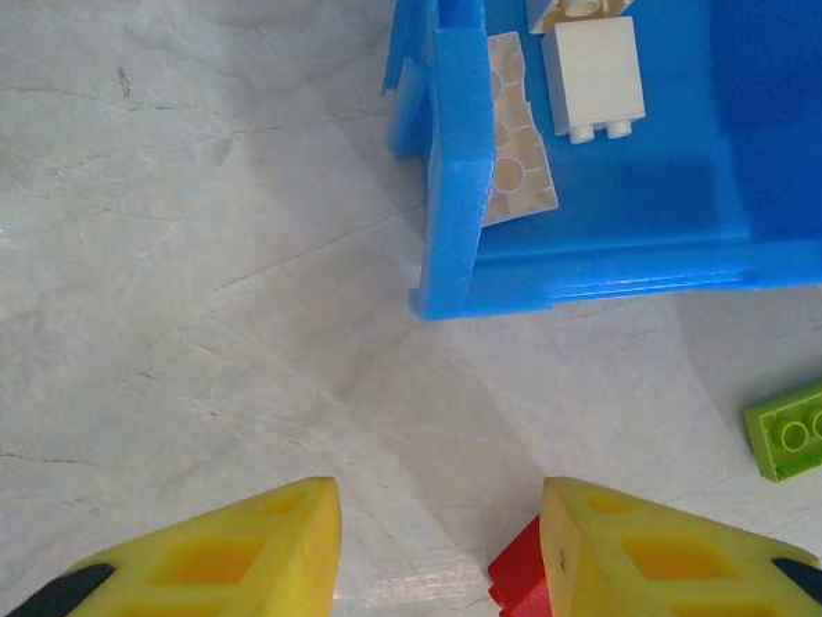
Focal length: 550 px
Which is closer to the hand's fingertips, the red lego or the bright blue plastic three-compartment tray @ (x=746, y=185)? The red lego.
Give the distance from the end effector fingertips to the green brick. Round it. Approximately 21 centimeters.
